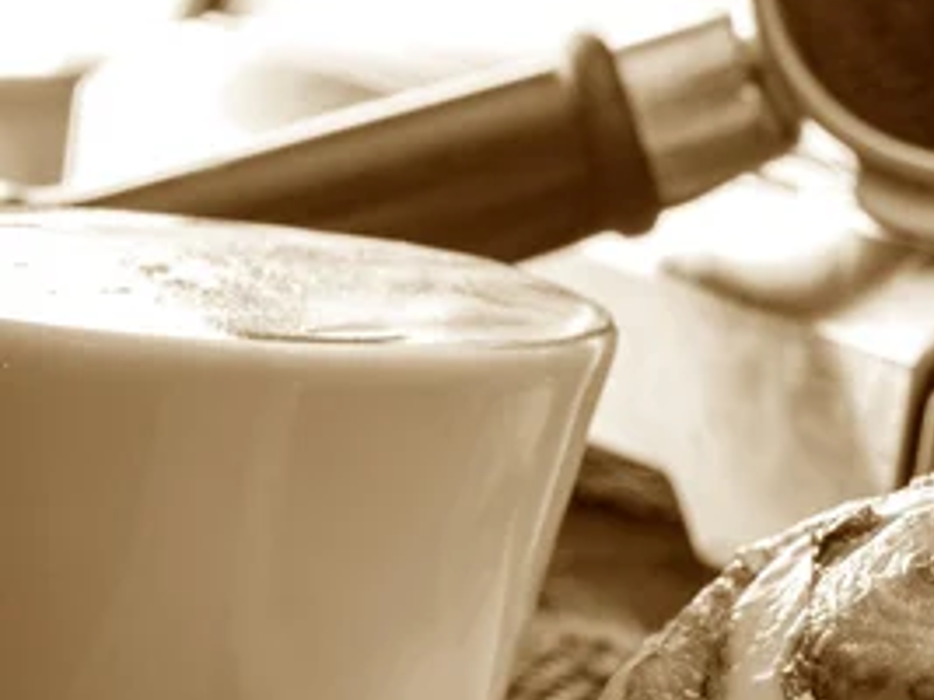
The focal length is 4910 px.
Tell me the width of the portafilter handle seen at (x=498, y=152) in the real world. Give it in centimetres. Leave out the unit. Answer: 2.9
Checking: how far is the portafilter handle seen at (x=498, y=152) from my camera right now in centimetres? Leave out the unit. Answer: 78.1
